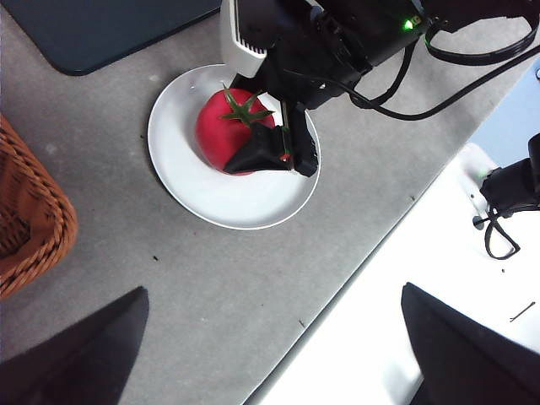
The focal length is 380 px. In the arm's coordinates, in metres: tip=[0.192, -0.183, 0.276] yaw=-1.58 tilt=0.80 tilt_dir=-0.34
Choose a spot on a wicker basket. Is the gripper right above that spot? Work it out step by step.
Wicker basket: pixel (38, 219)
Going straight down, the gripper lands at: (190, 337)
Gap right in the picture ≈ -0.127 m
Gap up in the picture ≈ 0.083 m
Picture right, in the arm's axes = (cos(yaw), sin(yaw)) = (cos(-1.58), sin(-1.58)) = (-0.009, -1.000)
Picture up, in the arm's axes = (-sin(yaw), cos(yaw)) = (1.000, -0.009)
Move = gap right × picture right + gap up × picture up = -0.127 × (-0.009, -1.000) + 0.083 × (1.000, -0.009) = (0.084, 0.126) m
Target = tip + move = (0.192, -0.183) + (0.084, 0.126) = (0.276, -0.057) m
Distance to move = √(0.084² + 0.126²) = 0.151 m
Lined up (within 0.02 m)? 0.151 ≥ 0.02, so no
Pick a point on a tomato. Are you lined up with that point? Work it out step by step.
Tomato: pixel (222, 130)
Going straight down, the gripper lands at: (190, 337)
Gap right in the picture ≈ 0.007 m
Gap up in the picture ≈ 0.178 m
Picture right, in the arm's axes = (cos(yaw), sin(yaw)) = (cos(-1.58), sin(-1.58)) = (-0.009, -1.000)
Picture up, in the arm's axes = (-sin(yaw), cos(yaw)) = (1.000, -0.009)
Move = gap right × picture right + gap up × picture up = 0.007 × (-0.009, -1.000) + 0.178 × (1.000, -0.009) = (0.178, -0.009) m
Target = tip + move = (0.192, -0.183) + (0.178, -0.009) = (0.370, -0.192) m
Distance to move = √(0.178² + (-0.009)²) = 0.178 m
Lined up (within 0.02 m)? 0.178 ≥ 0.02, so no
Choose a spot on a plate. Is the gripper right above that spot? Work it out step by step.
Plate: pixel (259, 200)
Going straight down, the gripper lands at: (190, 337)
Gap right in the picture ≈ 0.061 m
Gap up in the picture ≈ 0.138 m
Picture right, in the arm's axes = (cos(yaw), sin(yaw)) = (cos(-1.58), sin(-1.58)) = (-0.009, -1.000)
Picture up, in the arm's axes = (-sin(yaw), cos(yaw)) = (1.000, -0.009)
Move = gap right × picture right + gap up × picture up = 0.061 × (-0.009, -1.000) + 0.138 × (1.000, -0.009) = (0.137, -0.062) m
Target = tip + move = (0.192, -0.183) + (0.137, -0.062) = (0.329, -0.245) m
Distance to move = √(0.137² + (-0.062)²) = 0.150 m
Lined up (within 0.02 m)? 0.150 ≥ 0.02, so no
